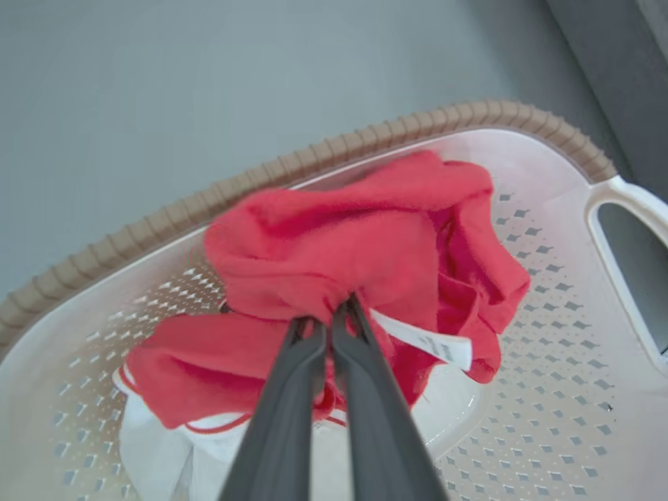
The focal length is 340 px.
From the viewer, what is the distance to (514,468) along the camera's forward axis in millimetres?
212

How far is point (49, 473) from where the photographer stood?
0.433ft

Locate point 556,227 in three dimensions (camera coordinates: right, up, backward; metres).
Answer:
(0.118, 0.012, -0.184)

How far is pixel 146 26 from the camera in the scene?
27.4 cm

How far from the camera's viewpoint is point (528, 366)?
228mm

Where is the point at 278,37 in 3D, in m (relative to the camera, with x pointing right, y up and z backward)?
(-0.049, 0.187, -0.301)

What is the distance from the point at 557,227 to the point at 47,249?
1.078 ft

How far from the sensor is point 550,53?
358 mm

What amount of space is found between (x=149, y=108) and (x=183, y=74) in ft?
0.131

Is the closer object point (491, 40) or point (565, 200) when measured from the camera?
point (565, 200)

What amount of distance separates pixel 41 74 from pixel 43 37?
0.032m

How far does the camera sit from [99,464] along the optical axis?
0.528 feet

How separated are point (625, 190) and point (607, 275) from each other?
47 millimetres

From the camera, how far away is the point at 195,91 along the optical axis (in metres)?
0.277

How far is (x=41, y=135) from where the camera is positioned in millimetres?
243

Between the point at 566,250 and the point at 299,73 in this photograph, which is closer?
the point at 566,250

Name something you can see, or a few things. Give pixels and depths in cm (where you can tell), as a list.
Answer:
- cream basket (662, 229): 14.1 cm
- red clothing (364, 257)

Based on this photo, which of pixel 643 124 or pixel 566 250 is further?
pixel 643 124
